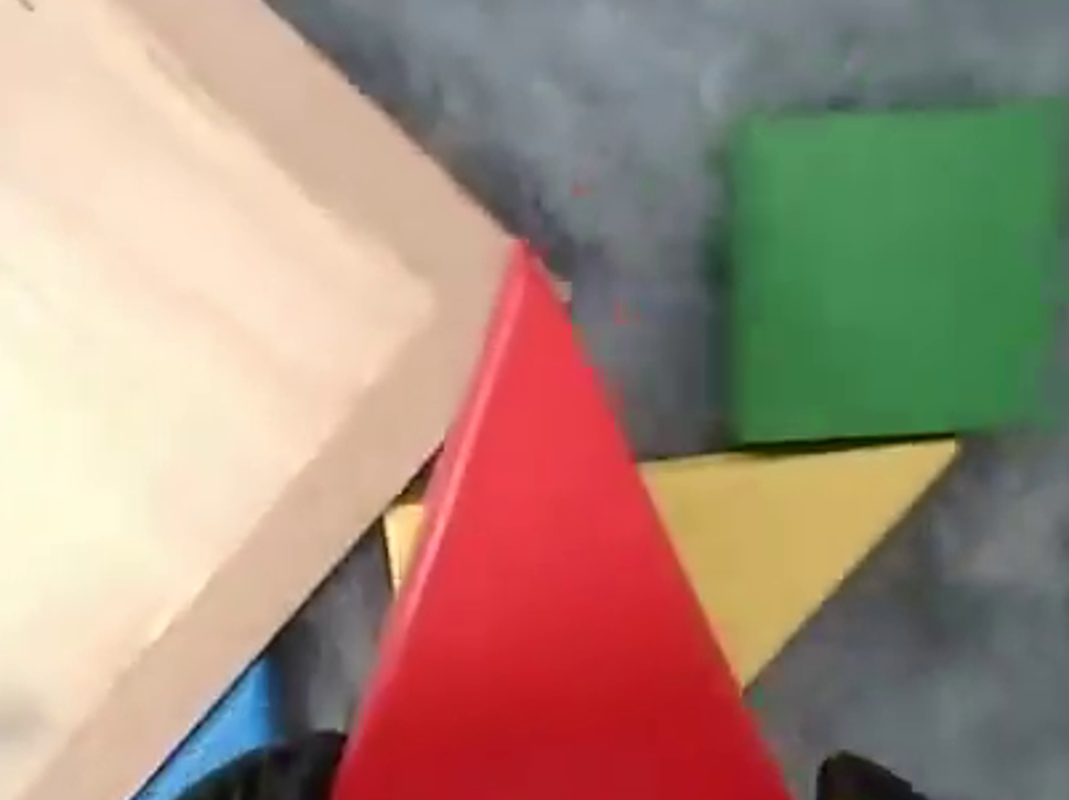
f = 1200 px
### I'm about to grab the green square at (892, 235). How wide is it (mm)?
37 millimetres

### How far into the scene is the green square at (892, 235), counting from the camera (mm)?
135 millimetres

